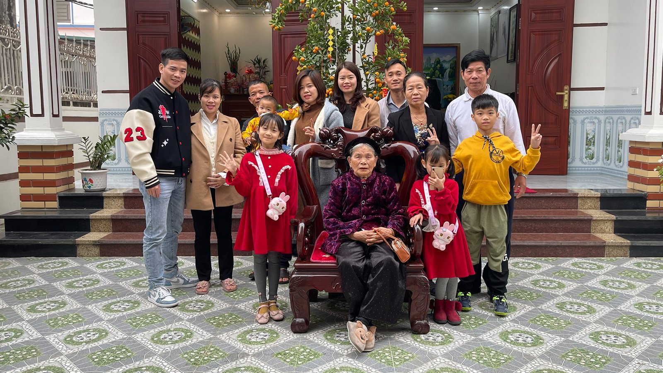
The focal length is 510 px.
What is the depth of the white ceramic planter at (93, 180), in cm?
500.4
